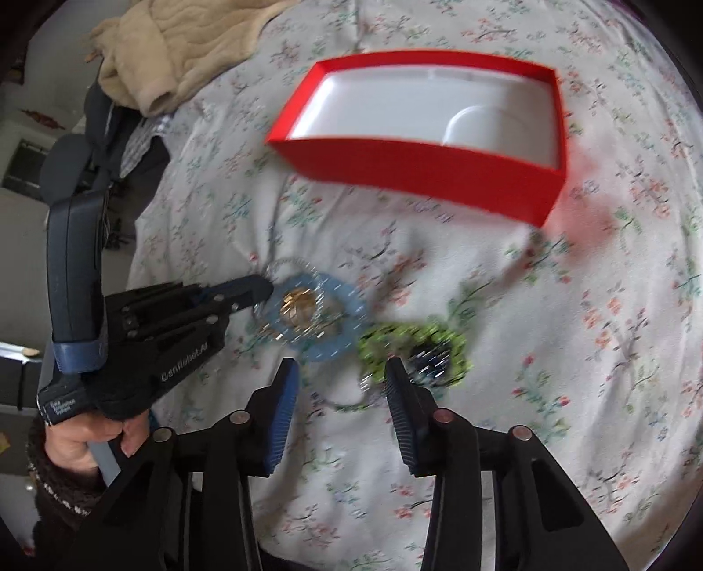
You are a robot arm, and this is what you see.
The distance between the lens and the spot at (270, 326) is 200 mm.
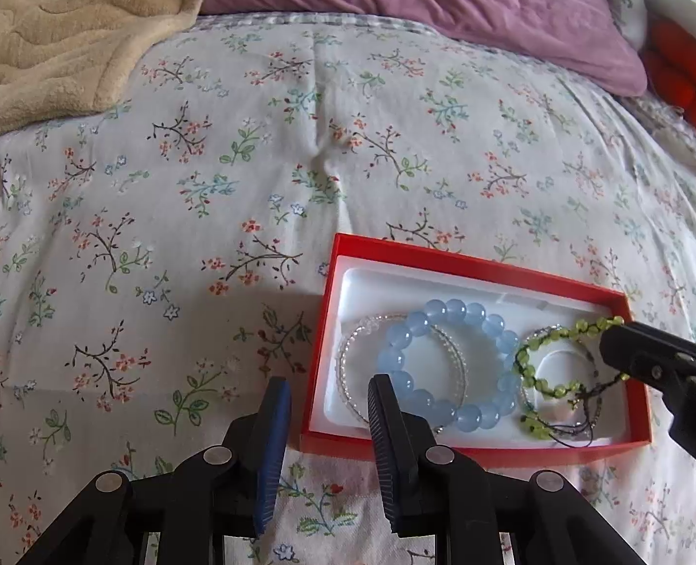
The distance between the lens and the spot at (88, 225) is 217 mm.
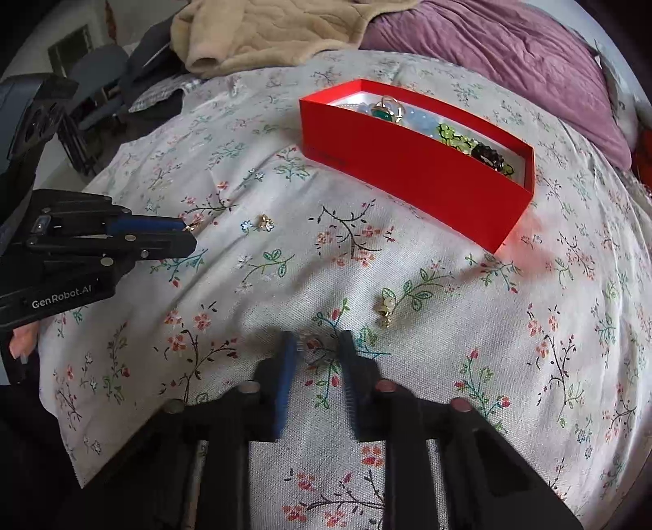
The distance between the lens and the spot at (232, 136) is 239 mm.
